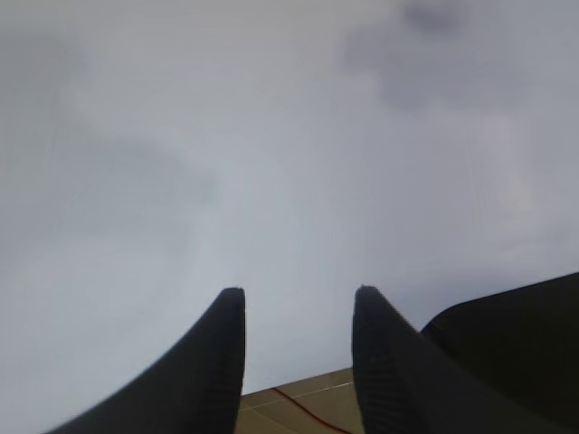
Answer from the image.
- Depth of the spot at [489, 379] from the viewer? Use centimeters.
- Approximately 29.7 cm.
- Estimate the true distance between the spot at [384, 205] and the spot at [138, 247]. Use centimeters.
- It comes to 17.5 cm.
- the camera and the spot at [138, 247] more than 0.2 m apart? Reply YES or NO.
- YES
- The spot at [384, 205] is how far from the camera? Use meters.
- Its depth is about 0.302 m.
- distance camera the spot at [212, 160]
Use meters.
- 0.309 m from the camera.
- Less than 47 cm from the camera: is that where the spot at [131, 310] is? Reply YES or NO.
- YES
